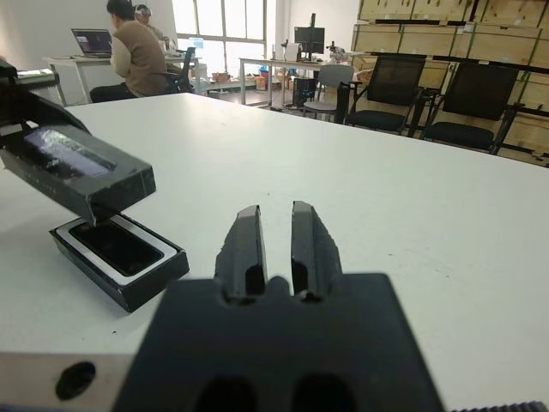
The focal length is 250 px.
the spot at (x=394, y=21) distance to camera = 2293 mm
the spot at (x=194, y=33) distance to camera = 3943 mm
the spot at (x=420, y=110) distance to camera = 2038 mm
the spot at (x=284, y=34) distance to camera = 4353 mm
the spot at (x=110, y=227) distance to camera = 206 mm
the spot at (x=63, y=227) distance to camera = 201 mm
